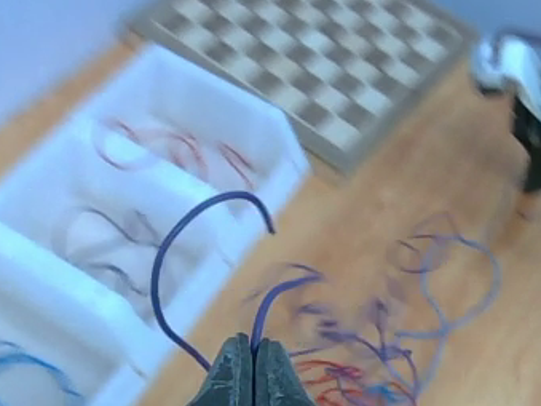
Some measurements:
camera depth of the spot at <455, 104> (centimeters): 78
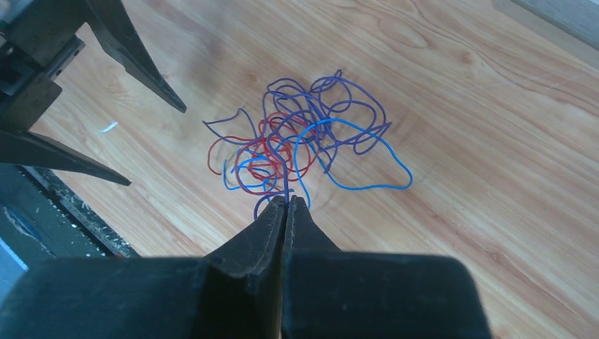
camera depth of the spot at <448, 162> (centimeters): 25
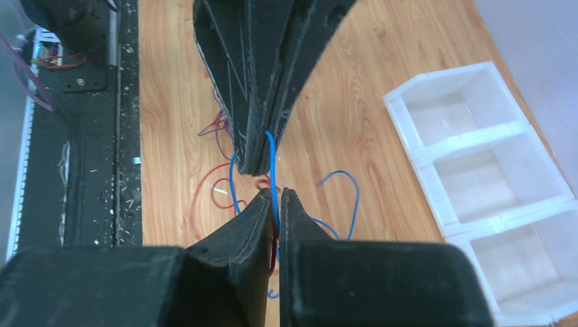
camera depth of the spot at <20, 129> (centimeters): 44
